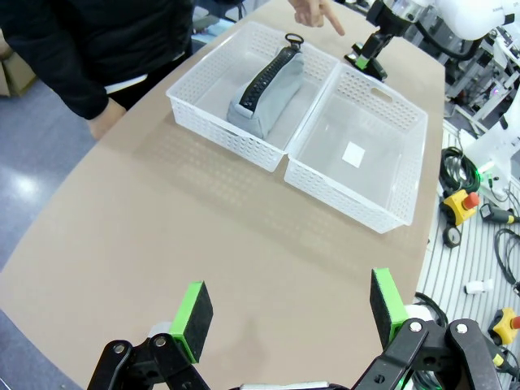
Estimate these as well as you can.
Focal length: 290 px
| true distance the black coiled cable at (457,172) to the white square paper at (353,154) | 48 centimetres |
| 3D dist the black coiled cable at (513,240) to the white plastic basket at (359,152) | 70 centimetres |
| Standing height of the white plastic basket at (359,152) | 7 centimetres |
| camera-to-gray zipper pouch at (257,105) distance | 45 centimetres |
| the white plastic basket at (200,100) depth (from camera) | 52 centimetres |
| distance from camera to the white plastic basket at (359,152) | 54 centimetres |
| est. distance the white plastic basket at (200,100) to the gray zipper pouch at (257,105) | 14 centimetres |
